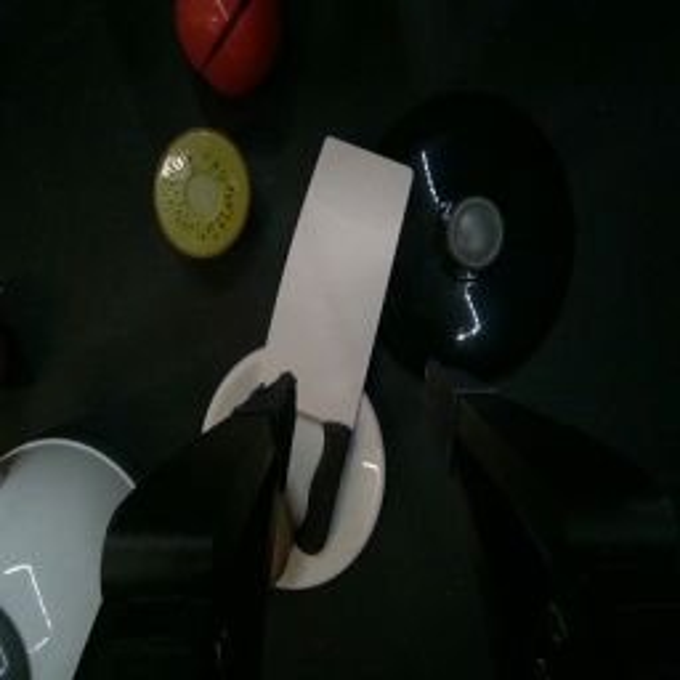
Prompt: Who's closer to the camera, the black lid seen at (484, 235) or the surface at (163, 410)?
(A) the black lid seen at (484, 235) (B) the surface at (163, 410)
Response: (A) the black lid seen at (484, 235)

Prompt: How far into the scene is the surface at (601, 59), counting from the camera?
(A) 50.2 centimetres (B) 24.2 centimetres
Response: (B) 24.2 centimetres

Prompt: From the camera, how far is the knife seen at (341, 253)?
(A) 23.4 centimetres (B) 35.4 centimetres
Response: (A) 23.4 centimetres

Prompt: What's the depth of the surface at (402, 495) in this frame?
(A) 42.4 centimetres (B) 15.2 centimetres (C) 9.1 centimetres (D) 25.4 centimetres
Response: (D) 25.4 centimetres

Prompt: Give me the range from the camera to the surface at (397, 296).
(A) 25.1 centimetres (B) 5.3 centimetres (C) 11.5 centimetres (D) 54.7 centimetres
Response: (A) 25.1 centimetres

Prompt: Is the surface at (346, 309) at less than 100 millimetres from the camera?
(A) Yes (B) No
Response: (B) No

